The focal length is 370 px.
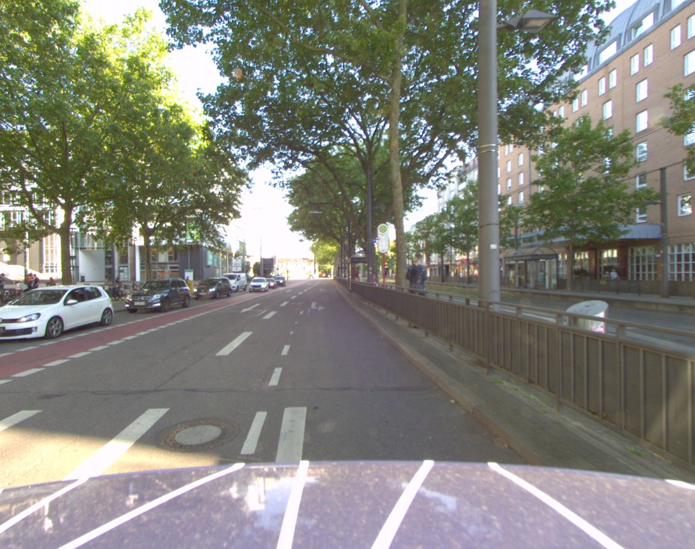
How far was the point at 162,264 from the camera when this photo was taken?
186ft

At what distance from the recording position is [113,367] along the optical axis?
663 centimetres

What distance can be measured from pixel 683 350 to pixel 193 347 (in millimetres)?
10865

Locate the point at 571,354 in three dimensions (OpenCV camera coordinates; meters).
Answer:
(1.92, 0.71, 3.49)

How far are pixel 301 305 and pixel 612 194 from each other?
62.2 feet

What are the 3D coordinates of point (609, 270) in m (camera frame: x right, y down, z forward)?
(24.66, -0.28, 38.61)

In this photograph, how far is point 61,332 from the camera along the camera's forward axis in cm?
938

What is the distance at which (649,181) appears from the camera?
118ft

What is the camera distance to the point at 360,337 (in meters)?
9.54

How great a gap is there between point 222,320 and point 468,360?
418 inches

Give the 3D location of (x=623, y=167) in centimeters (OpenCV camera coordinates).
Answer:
(1568, -616, 2346)

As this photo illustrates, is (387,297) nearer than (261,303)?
Yes

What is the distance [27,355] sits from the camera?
7580 millimetres

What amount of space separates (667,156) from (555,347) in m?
40.6

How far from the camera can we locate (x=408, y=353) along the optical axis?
7.14 m

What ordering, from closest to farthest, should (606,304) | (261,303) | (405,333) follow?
(405,333)
(606,304)
(261,303)

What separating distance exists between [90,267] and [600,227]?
242ft

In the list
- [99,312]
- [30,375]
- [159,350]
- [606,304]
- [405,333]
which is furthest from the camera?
[606,304]

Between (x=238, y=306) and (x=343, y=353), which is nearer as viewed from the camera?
(x=343, y=353)

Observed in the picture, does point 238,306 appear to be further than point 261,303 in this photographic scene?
No

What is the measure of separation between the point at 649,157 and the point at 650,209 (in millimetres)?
4525

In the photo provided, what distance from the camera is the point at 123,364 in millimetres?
6823

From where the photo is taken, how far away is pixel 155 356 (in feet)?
24.8
